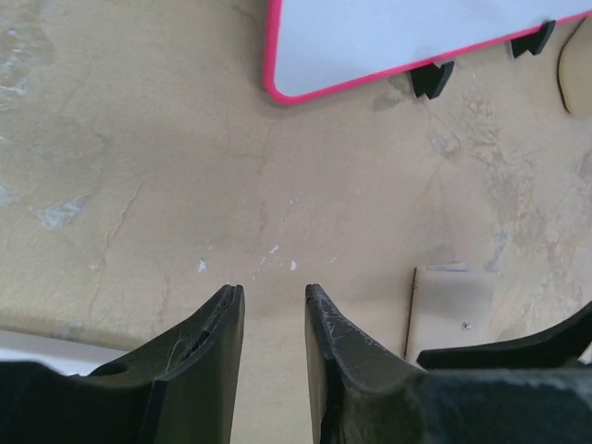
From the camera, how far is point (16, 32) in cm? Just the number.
18.9
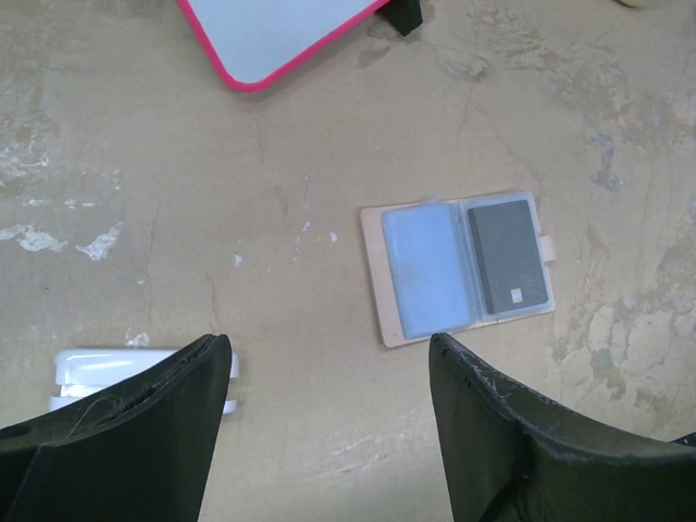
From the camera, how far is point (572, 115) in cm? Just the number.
42.6
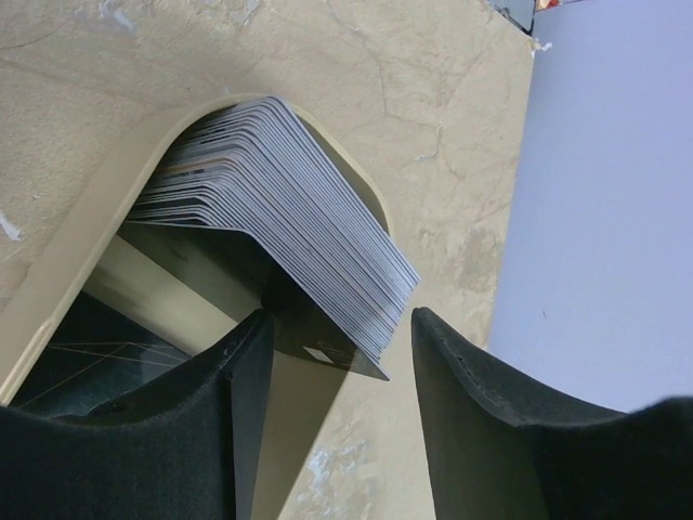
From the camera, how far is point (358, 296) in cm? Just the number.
13.0
